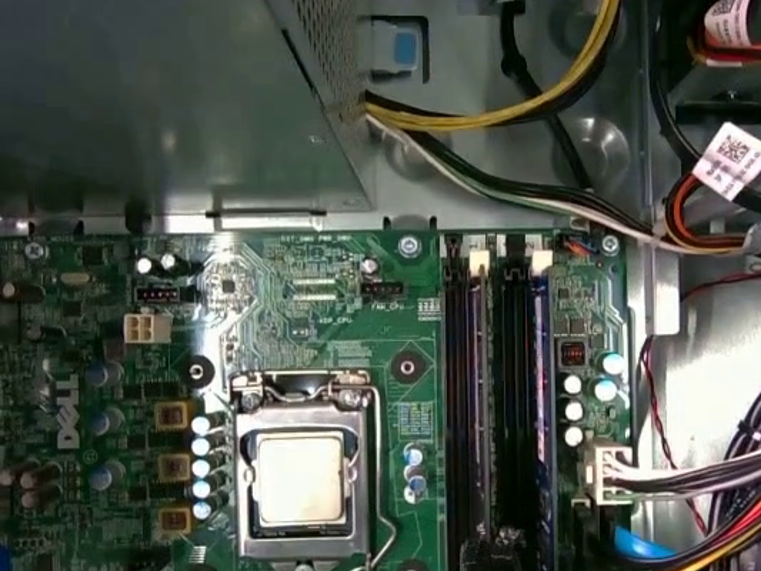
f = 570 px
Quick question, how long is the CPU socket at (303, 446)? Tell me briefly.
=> Maybe 0.066 meters.
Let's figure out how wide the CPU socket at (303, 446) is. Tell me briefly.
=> 0.046 meters or so.
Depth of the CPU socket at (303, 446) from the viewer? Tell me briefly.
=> 0.197 meters, roughly.
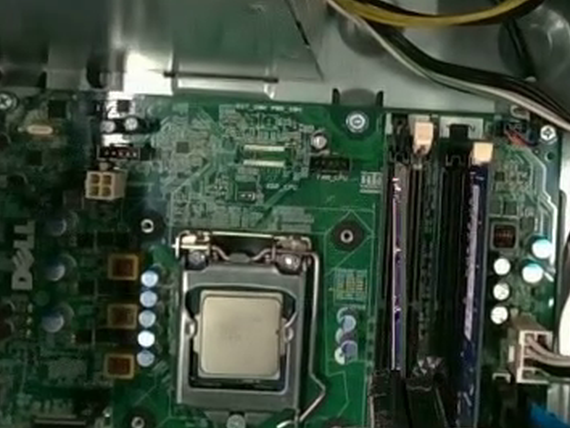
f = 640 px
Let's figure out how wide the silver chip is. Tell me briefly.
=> 0.030 meters or so.
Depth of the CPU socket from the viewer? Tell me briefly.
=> 0.236 meters, roughly.
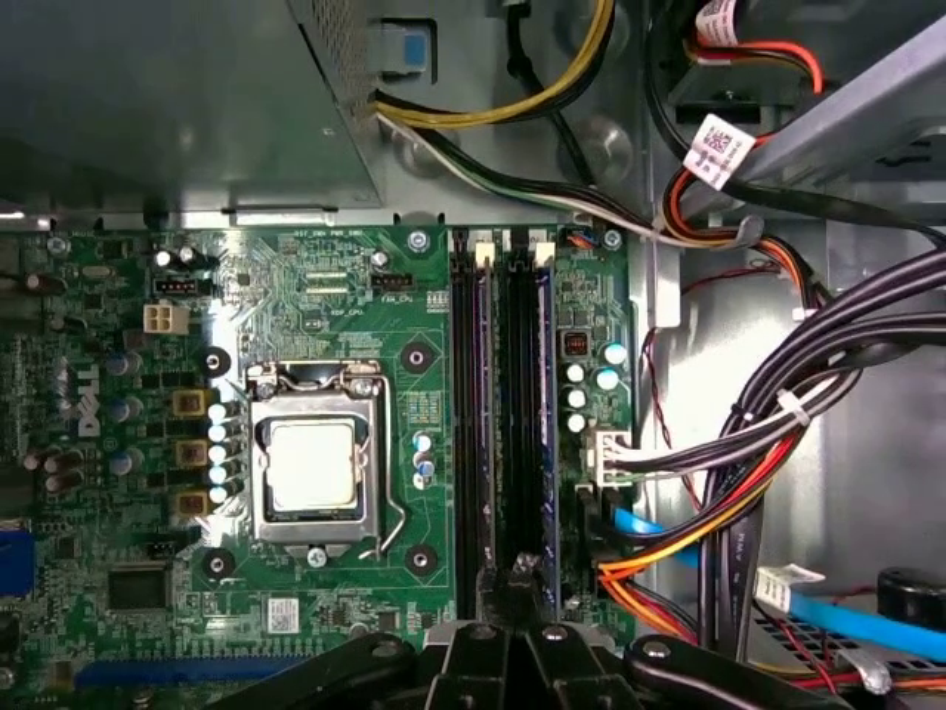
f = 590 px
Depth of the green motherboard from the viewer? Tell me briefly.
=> 0.216 meters, roughly.
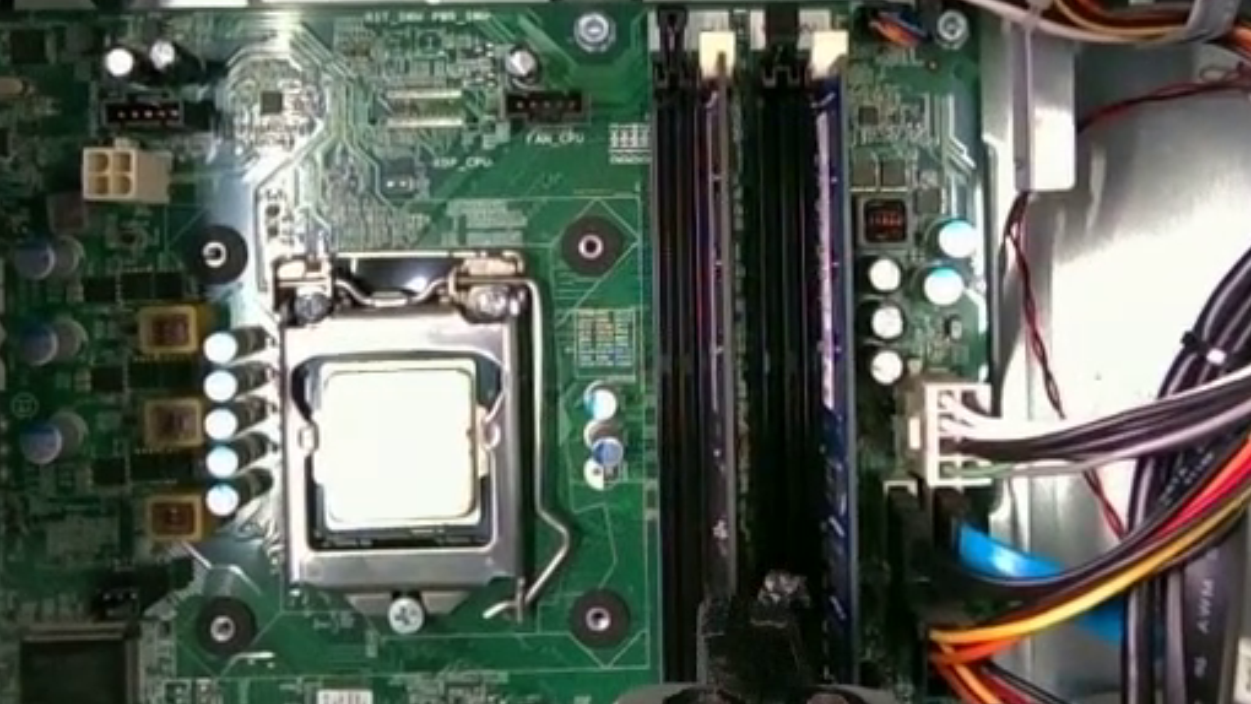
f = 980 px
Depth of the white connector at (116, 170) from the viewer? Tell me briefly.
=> 0.183 meters, roughly.
